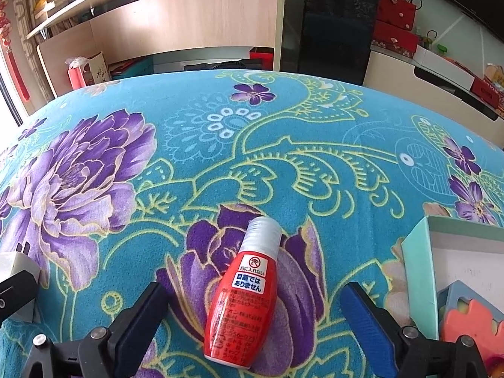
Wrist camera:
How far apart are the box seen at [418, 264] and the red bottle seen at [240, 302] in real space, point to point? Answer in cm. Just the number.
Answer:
9.5
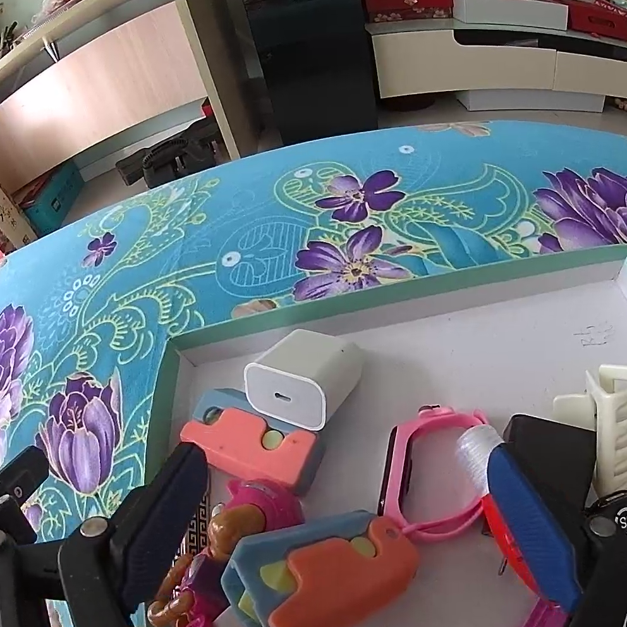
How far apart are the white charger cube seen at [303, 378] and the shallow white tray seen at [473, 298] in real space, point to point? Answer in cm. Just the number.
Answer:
11.1
